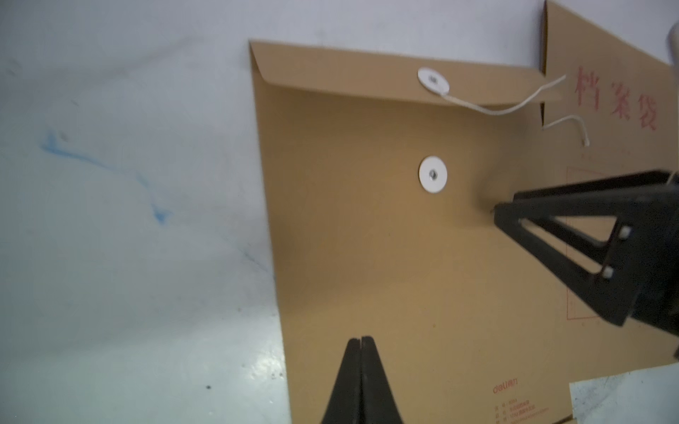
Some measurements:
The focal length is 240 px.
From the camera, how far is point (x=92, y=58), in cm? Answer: roughly 11.3 cm
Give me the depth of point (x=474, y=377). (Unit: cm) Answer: roughly 18.6 cm
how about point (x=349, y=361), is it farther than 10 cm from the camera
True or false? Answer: false
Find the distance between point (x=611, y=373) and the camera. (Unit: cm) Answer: roughly 25.1 cm
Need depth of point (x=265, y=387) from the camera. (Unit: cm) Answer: roughly 13.7 cm
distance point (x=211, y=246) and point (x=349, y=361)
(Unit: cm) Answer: roughly 9.5 cm
